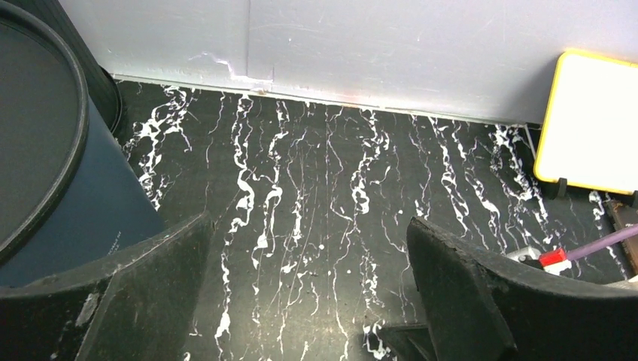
Q: If the two were slid sideways, each keeping its distance from the camera, until they overlapped in the picture, which of the round black lid at pixel <43, 86> or the black ribbed cylinder at pixel <107, 97> would be on top?
a. the black ribbed cylinder b. the round black lid
A: b
Q: To make more packing room between the gripper and the round black lid at pixel <43, 86>, which direction should the round black lid at pixel <43, 86> be pushed, as seen from the camera, right or left?
a. left b. right
A: a
Q: Is the claim 'the round black lid at pixel <43, 86> is nearer the camera than the black ribbed cylinder at pixel <107, 97>' false?
a. yes b. no
A: b
Q: Pushing it away from the image centre, which direction does the black ribbed cylinder at pixel <107, 97> go: left or right?
a. right b. left
A: b
